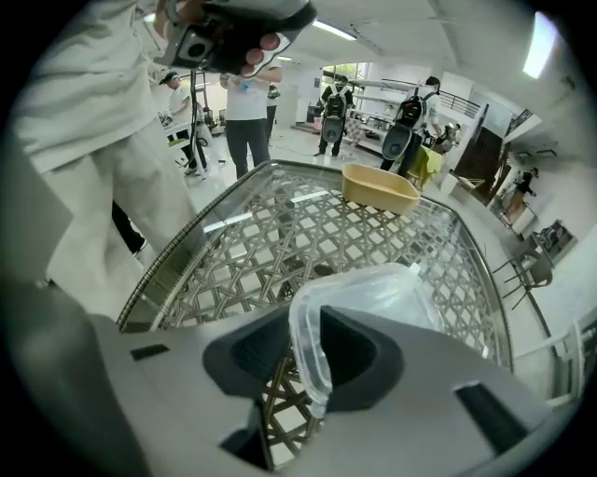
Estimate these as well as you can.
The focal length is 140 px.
The yellow tray at (x=378, y=189) and the spot at pixel (x=340, y=136): which of them is farther from the lens?
spot at pixel (x=340, y=136)
The yellow tray at (x=378, y=189) and the spot at pixel (x=404, y=219): distance (centimeters)?
10.0
Which is closer to the camera if you compare the spot at pixel (x=290, y=293) and the spot at pixel (x=197, y=188)?
spot at pixel (x=290, y=293)
Estimate how far from the lens the spot at pixel (x=355, y=265) is. Give it in centimeters.
19.5
Along the viewing direction, how far away is the spot at pixel (x=412, y=218) (centimeters)?
27.4
I need the actual distance from the spot at pixel (x=197, y=188) to the spot at pixel (x=290, y=293), not the on-screen one. Give it in centimeters.
198.5
